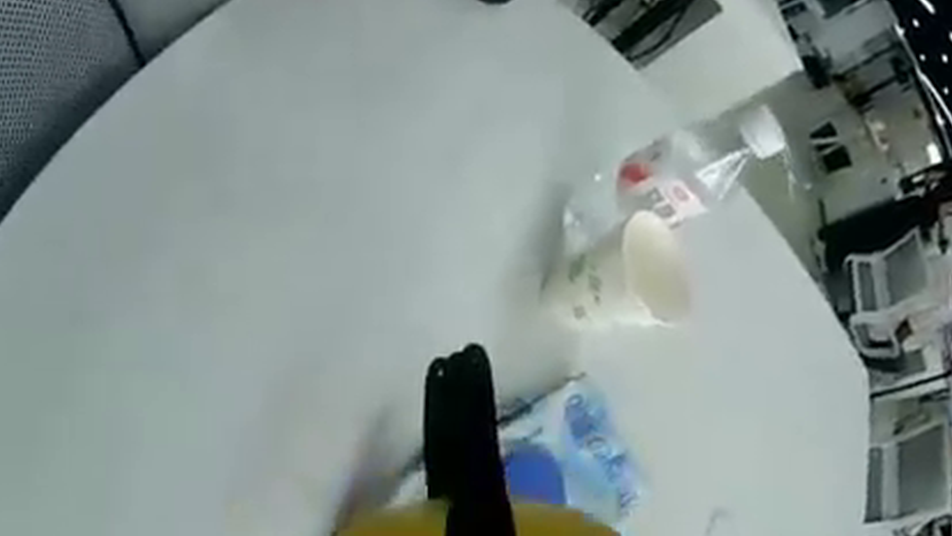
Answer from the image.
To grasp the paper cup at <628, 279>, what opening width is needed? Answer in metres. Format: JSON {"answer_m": 0.060}
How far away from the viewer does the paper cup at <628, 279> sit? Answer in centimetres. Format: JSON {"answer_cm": 27.3}
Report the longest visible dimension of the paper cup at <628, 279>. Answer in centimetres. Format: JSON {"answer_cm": 8.6}
